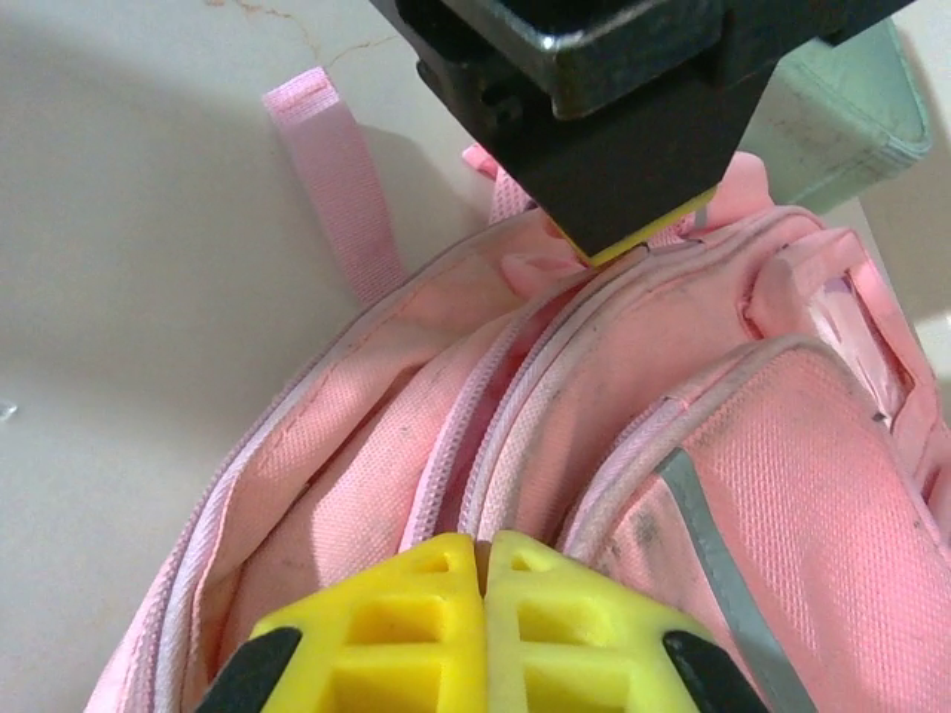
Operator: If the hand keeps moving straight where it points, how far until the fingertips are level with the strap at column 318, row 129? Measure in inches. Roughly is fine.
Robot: 6in
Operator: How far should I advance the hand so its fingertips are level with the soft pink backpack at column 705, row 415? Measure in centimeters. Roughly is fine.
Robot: 4cm
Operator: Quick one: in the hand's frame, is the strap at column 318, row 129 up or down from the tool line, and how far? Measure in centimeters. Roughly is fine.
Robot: Up 5cm
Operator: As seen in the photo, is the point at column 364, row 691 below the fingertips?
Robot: Yes
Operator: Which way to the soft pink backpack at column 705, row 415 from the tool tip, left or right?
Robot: Right
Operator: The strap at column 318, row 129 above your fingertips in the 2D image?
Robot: Yes
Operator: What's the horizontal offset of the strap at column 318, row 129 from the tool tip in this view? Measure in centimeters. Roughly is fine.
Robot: Left 6cm
